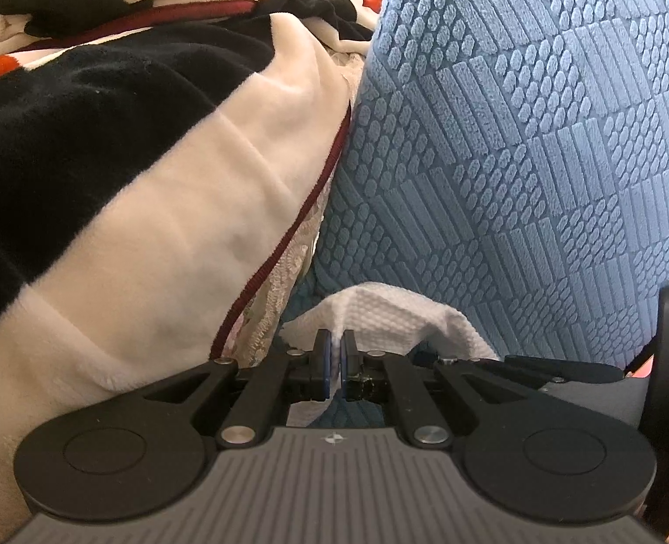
Query: Tell me if the blue textured sofa cover @ <511, 161> is beyond 28cm from the camera. True or false?
Result: false
Query: Give the depth of pixel <278, 108> relative to the camera. Give it in centimeters. A rough figure will do. Digits only.
Result: 14
Query: between pixel <98, 160> and the white waffle-weave cloth @ <379, 312> which is further from camera
Result: white waffle-weave cloth @ <379, 312>
Query: What's the range from the camera to pixel <172, 280>? Give it in centimeters. A rough figure will do. Digits only.
Result: 9
